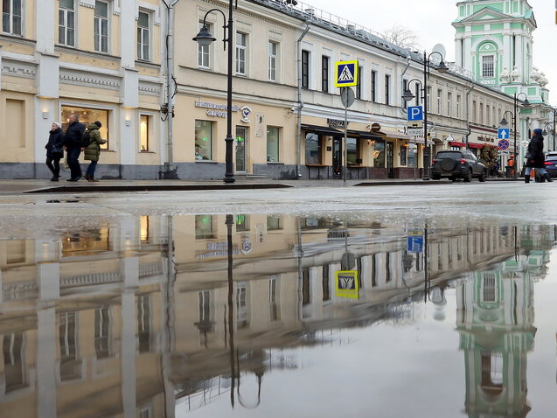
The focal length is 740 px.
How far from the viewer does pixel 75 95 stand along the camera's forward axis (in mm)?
24553

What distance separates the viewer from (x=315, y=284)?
6.36 ft

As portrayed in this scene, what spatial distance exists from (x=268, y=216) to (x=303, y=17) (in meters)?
31.6

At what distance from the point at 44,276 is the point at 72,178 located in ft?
58.8

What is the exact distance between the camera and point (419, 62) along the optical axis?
48.1m

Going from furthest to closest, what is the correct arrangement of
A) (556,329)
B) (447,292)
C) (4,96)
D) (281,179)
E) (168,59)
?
(281,179)
(168,59)
(4,96)
(447,292)
(556,329)

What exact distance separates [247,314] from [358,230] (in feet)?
7.63

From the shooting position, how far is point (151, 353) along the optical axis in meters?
1.16

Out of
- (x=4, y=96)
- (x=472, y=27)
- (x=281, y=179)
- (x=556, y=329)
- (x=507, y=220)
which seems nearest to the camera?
(x=556, y=329)

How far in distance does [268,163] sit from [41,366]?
107ft

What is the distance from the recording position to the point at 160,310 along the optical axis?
1526 millimetres

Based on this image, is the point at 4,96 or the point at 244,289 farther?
the point at 4,96

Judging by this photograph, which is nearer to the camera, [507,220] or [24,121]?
[507,220]

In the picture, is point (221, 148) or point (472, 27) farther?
point (472, 27)

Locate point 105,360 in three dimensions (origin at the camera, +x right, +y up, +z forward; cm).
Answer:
(-25, -22, 111)

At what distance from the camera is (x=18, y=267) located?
7.63 ft

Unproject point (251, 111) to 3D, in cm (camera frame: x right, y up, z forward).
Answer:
(-120, 435, 3262)

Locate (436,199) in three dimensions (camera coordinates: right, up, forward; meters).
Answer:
(1.70, 0.10, 7.87)

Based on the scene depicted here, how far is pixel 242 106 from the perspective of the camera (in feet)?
105

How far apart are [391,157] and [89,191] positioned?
108 ft

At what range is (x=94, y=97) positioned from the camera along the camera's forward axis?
994 inches

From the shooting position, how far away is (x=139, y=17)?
90.0 ft

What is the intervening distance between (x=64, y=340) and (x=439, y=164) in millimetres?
34807
